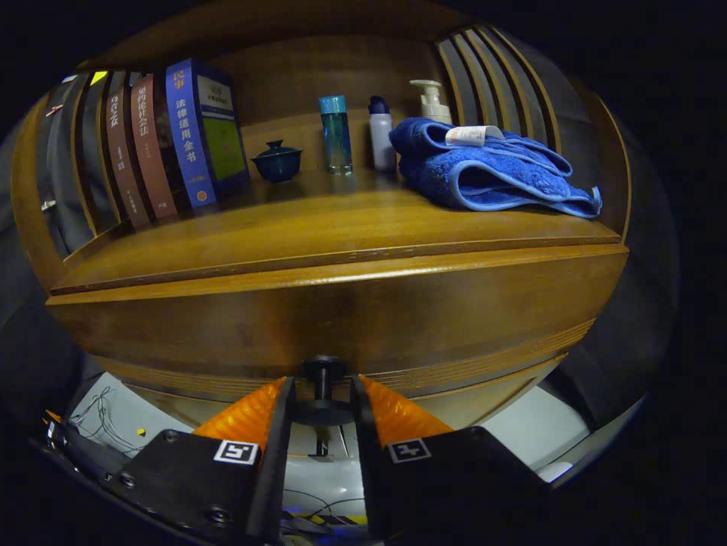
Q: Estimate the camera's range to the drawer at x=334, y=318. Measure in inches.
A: 4.1
